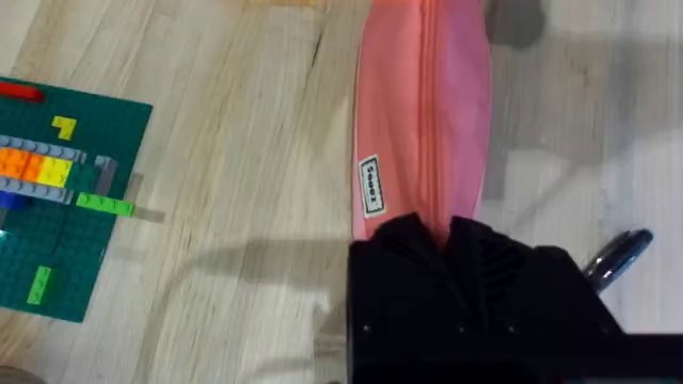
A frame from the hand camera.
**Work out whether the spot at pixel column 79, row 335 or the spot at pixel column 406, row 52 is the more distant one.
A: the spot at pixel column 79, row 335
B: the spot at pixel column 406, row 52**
A: the spot at pixel column 79, row 335

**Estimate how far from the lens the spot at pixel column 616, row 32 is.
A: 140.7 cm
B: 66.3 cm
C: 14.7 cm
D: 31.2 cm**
D: 31.2 cm

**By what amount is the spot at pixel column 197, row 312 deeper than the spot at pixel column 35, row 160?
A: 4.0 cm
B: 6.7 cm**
A: 4.0 cm

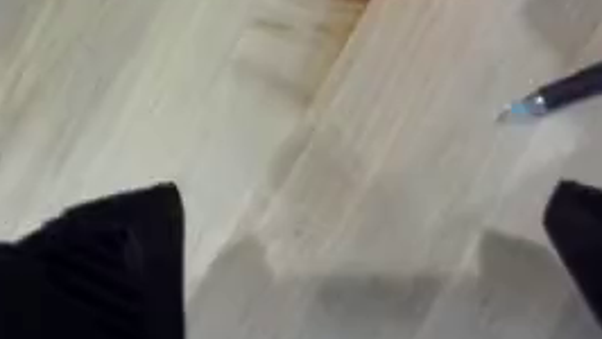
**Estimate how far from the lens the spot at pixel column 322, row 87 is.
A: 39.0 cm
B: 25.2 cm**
A: 39.0 cm

